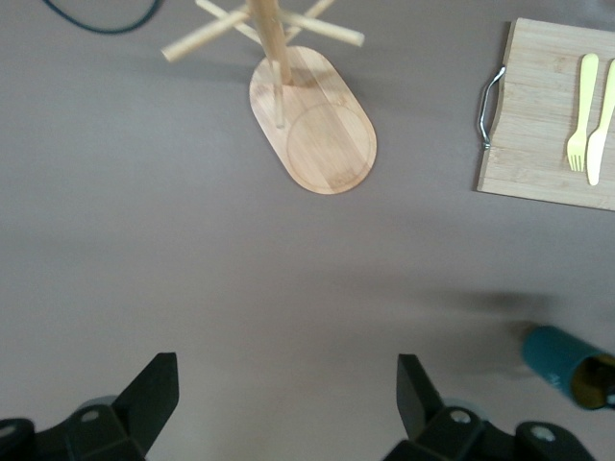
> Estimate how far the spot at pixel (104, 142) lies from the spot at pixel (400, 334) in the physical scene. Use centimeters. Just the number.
54
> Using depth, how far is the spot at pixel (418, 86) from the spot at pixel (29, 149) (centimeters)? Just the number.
58
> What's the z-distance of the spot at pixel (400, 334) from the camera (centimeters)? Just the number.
59
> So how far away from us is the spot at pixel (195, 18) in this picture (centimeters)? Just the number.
52
